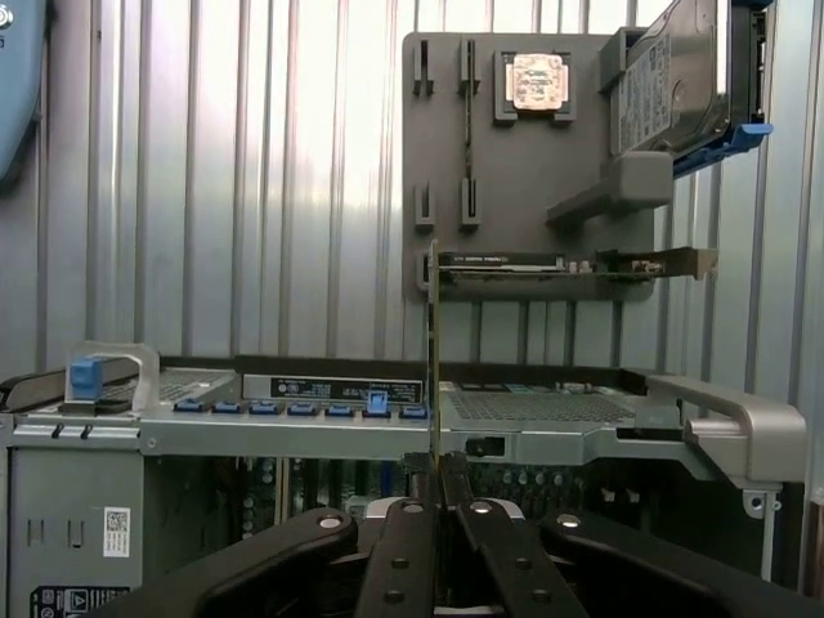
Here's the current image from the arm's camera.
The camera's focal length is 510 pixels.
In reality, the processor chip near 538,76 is 4.8 centimetres wide.
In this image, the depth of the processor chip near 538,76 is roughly 39.6 centimetres.
